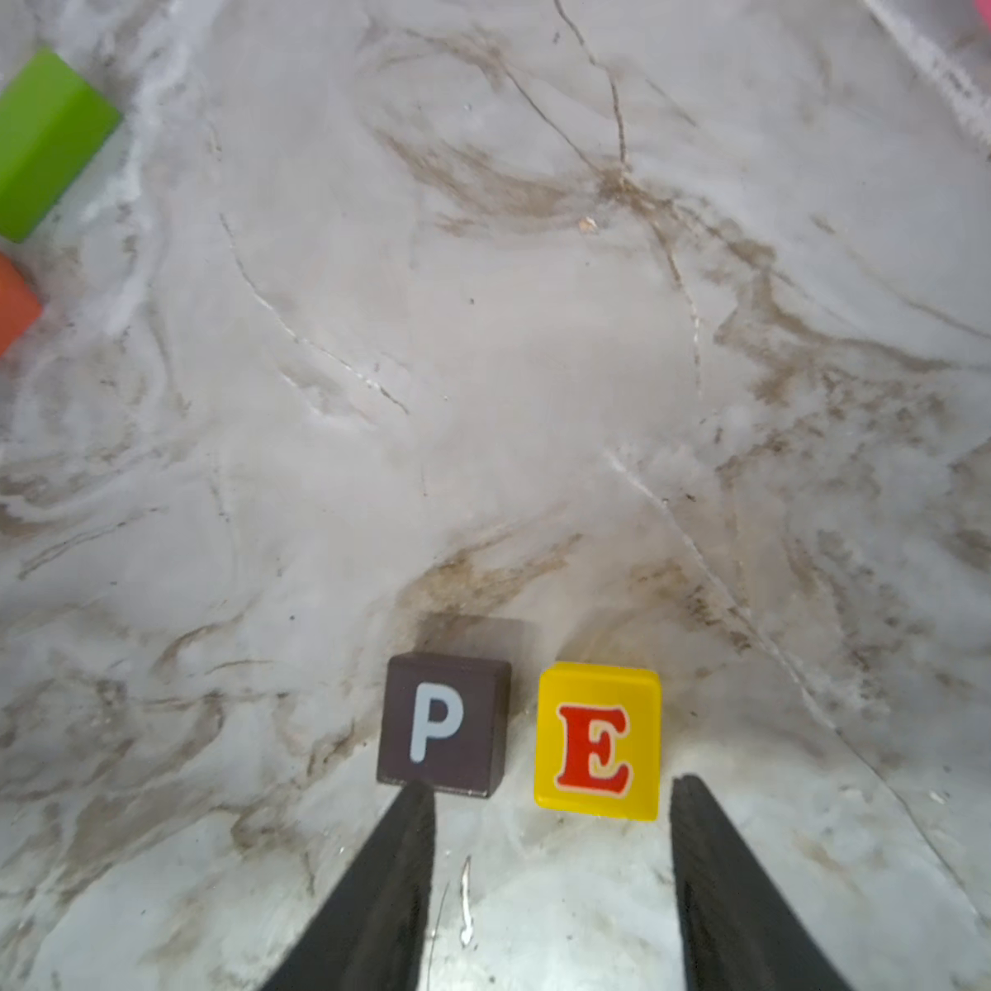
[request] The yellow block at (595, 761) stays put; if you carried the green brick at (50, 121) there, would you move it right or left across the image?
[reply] right
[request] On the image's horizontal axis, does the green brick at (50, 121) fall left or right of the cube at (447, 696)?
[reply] left
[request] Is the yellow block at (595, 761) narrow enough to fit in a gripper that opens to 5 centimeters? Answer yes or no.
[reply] yes
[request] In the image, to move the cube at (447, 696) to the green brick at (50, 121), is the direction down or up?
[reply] up
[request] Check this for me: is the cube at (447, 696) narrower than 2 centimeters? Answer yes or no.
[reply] no
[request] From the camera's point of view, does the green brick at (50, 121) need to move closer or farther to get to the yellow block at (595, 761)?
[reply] closer
